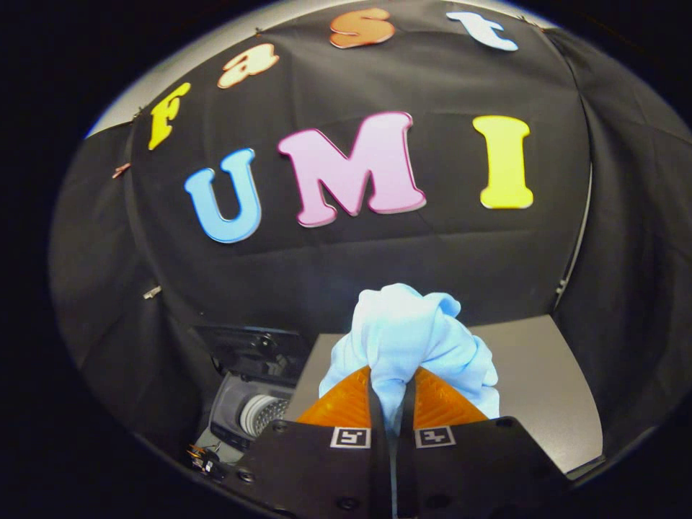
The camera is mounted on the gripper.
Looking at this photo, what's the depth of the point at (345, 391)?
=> around 0.101 metres
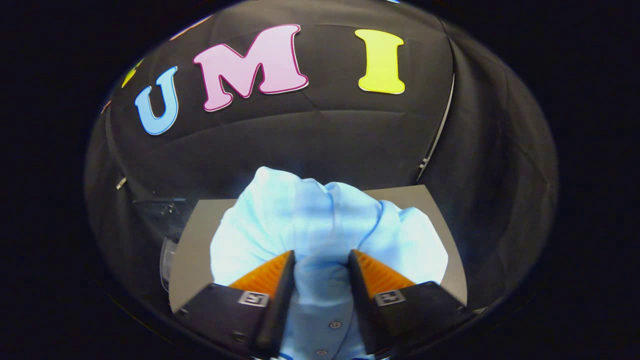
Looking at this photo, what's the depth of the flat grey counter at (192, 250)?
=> around 0.165 metres
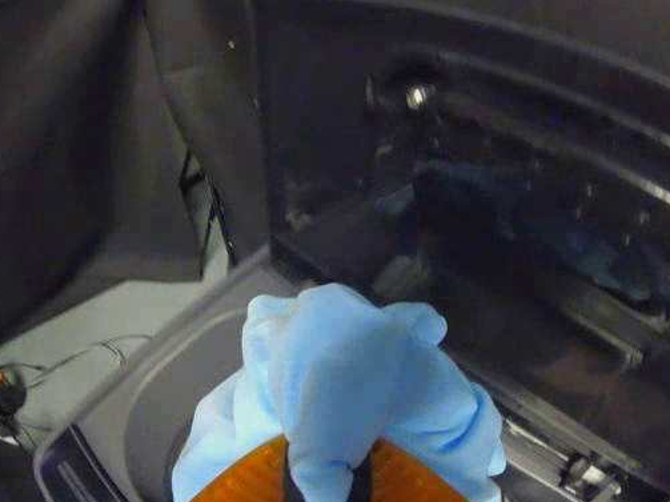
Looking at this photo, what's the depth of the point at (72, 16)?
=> around 0.565 metres
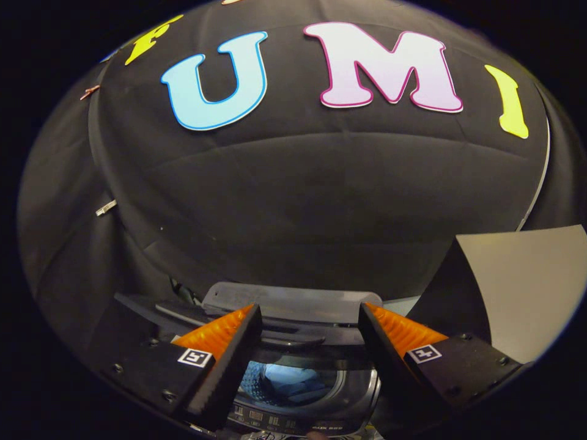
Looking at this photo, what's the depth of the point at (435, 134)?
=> around 0.340 metres
